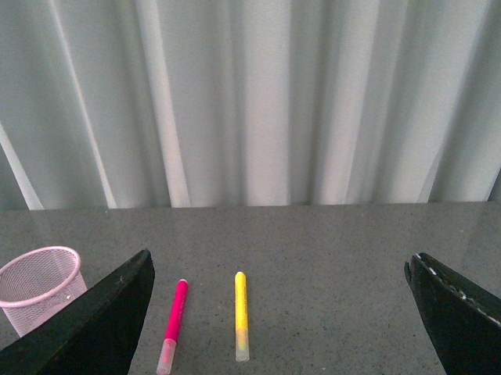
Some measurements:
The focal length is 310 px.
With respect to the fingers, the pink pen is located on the left.
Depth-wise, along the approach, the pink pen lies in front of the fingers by 0.169 metres.
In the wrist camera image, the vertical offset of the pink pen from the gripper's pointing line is 0.270 metres down.
